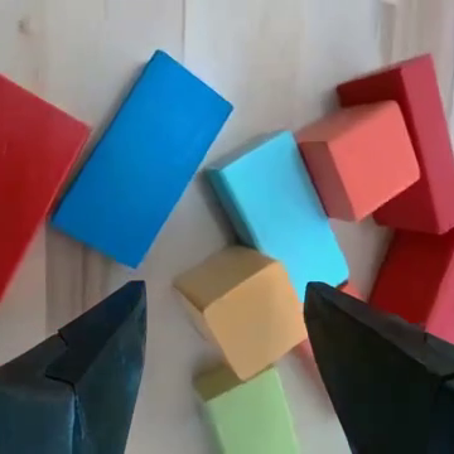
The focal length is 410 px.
### How far must the end effector travel sideways and vertically to aim directly at the small orange block at pixel [356, 146]?
1) right by 0.040 m, up by 0.035 m
2) right by 0.040 m, down by 0.035 m
3) left by 0.040 m, up by 0.035 m
4) left by 0.040 m, down by 0.035 m
1)

### Forward gap along the gripper's pointing direction between gripper tips and the small orange block at pixel [356, 146]?
1) 0.032 m
2) 0.018 m
1)

### how far do I still have to push forward to be even with the tan block at pixel [238, 291]
0.010 m

